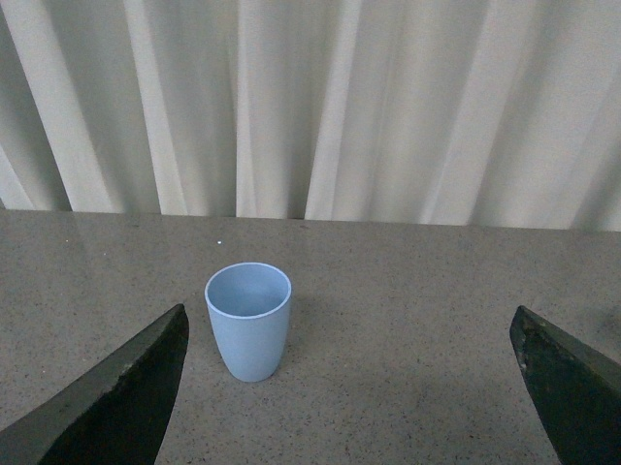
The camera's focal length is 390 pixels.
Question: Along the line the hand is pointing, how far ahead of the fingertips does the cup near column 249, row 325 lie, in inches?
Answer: 6.6

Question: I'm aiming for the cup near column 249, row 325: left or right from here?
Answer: left

